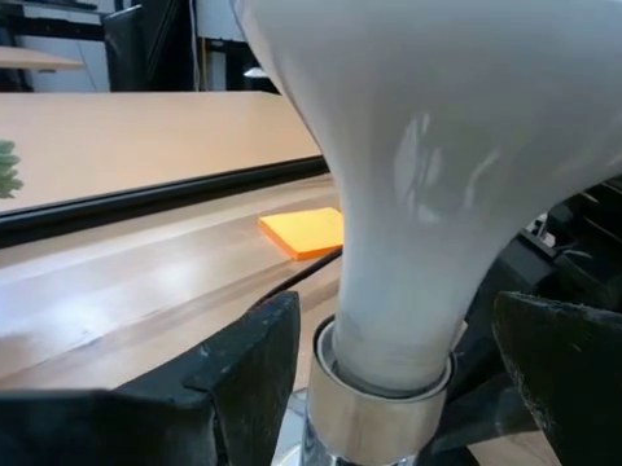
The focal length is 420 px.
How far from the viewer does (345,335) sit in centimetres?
9.8

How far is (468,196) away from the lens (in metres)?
0.07

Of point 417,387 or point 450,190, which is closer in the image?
point 450,190

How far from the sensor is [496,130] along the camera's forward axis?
6.0 centimetres

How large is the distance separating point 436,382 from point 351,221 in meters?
0.05

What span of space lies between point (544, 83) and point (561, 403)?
0.06 meters

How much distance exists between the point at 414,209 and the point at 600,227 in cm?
10.2

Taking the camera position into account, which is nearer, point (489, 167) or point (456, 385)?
point (489, 167)

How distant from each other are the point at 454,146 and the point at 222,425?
2.15 inches

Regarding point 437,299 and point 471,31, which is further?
point 437,299

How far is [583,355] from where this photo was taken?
0.07 metres

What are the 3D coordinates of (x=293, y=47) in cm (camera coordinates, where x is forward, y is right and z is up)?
(6.5, -0.3, 2.9)

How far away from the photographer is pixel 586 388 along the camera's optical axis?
6.8 centimetres

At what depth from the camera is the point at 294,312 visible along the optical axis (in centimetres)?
10.1

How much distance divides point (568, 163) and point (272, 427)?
0.07m

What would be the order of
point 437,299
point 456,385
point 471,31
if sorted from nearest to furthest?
1. point 471,31
2. point 437,299
3. point 456,385

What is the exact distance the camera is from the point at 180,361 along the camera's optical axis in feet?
0.23

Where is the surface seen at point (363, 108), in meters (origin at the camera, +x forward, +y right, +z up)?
(0.065, 0.008, 0.019)

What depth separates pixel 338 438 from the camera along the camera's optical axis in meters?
0.10

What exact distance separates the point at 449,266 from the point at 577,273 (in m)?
0.08

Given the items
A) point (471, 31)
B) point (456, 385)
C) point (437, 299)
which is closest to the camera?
point (471, 31)

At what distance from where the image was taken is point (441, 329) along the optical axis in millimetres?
90

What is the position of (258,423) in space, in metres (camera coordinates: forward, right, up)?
(0.077, -0.009, -0.035)
